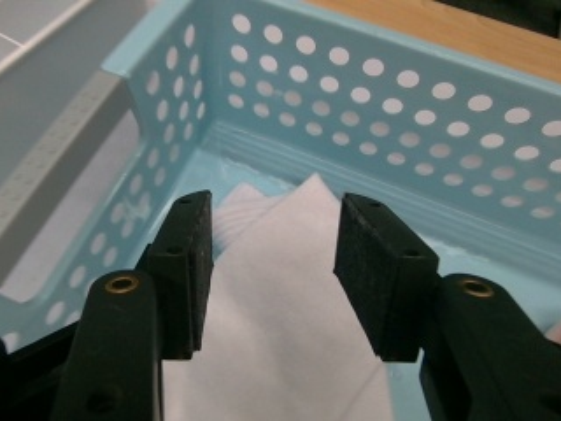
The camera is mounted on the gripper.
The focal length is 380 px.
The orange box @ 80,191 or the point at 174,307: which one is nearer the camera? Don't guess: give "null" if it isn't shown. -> null
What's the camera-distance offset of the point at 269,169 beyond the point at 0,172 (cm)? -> 6.2 centimetres
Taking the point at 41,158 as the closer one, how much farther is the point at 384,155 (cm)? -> 9.0 centimetres
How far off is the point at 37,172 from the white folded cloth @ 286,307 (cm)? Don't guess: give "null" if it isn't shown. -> 11.0 centimetres
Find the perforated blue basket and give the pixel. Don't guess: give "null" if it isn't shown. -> 419,114
